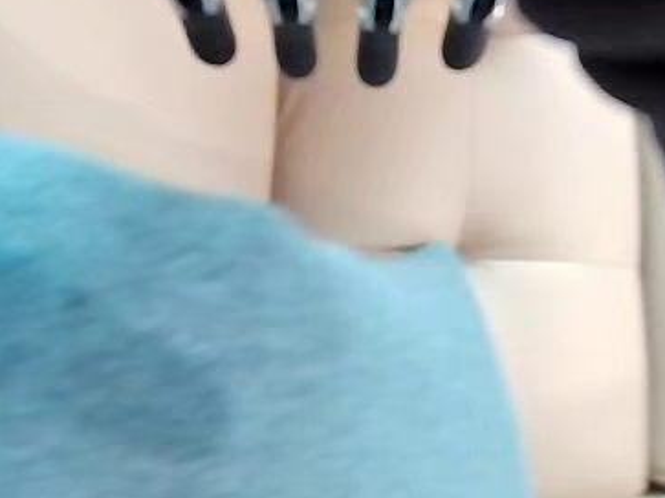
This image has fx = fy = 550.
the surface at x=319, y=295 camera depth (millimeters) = 159
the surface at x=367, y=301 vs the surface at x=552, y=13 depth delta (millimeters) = 104
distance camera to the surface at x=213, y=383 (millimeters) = 143
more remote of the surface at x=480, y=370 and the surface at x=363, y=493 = surface at x=480, y=370
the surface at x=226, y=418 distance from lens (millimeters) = 143
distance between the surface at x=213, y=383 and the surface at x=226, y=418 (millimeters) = 9
